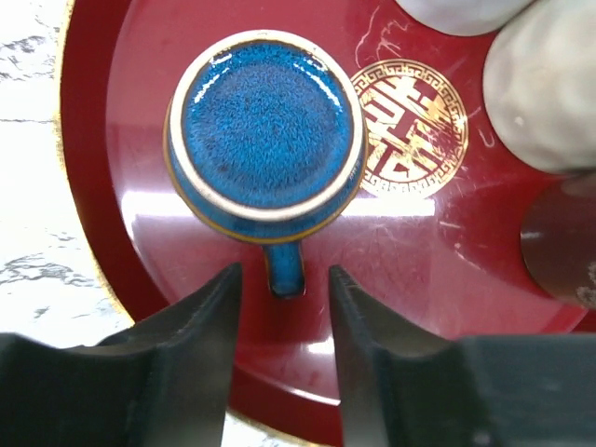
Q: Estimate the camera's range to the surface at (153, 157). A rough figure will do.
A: Approximately 17 cm
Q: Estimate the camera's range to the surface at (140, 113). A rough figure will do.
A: Approximately 17 cm
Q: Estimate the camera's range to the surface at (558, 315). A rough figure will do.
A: Approximately 19 cm
